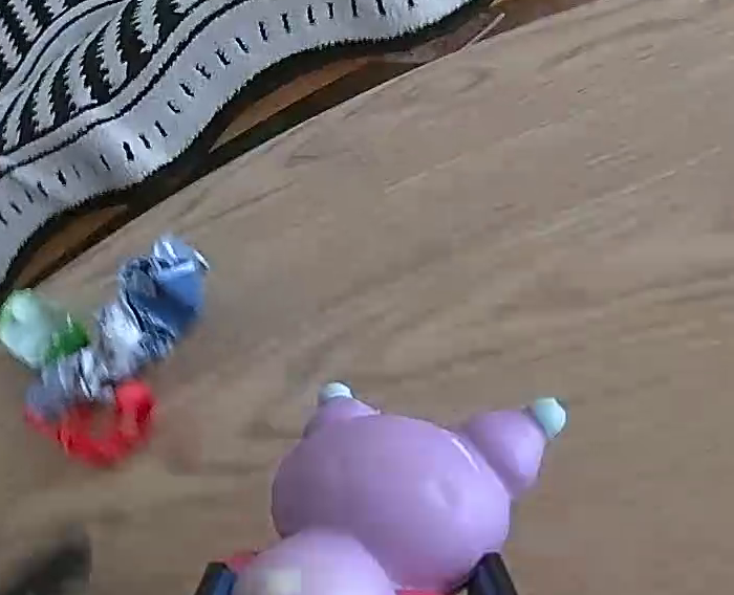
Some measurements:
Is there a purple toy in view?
yes
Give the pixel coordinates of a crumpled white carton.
This image doesn't seem to have a crumpled white carton in it.
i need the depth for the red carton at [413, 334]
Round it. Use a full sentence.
I don't see any red carton in this image.
